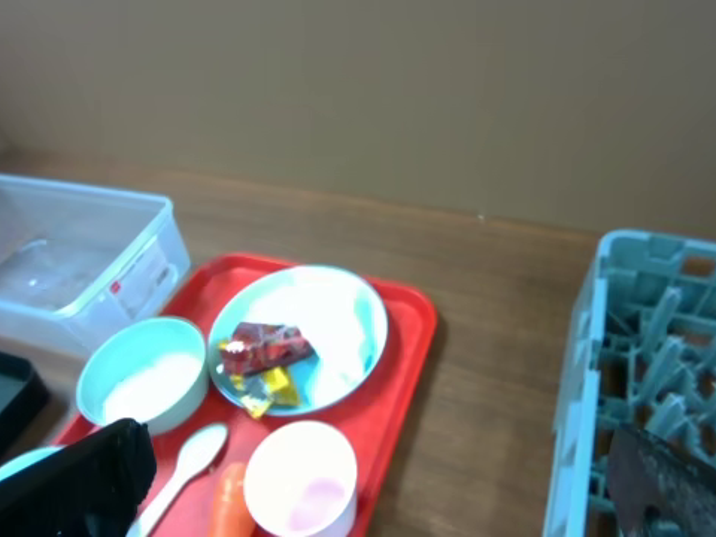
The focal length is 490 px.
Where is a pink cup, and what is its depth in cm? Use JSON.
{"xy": [302, 464], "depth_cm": 35.8}
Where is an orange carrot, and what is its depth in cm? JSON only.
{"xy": [233, 506], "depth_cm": 36.4}
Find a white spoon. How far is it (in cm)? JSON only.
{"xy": [203, 445], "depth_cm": 43.1}
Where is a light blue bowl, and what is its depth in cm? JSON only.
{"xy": [163, 336], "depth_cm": 49.3}
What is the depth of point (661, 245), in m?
0.431
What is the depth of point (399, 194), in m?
0.655
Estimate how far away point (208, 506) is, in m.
0.401
